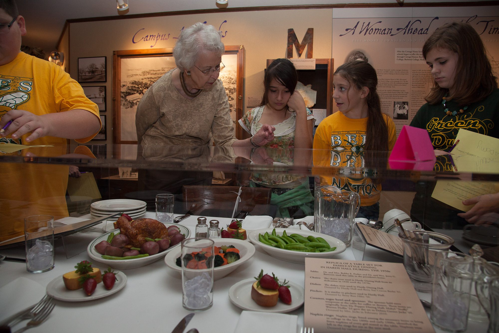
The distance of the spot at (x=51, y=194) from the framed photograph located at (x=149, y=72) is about 2.81 m.
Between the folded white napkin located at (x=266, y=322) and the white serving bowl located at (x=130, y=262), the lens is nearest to the folded white napkin.
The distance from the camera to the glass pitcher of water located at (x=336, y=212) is 1.21 m.
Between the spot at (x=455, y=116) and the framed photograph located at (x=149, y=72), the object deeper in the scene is the framed photograph located at (x=149, y=72).
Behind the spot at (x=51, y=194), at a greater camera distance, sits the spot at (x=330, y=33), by 2.20 m.
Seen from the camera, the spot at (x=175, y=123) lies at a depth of 2.02 m.
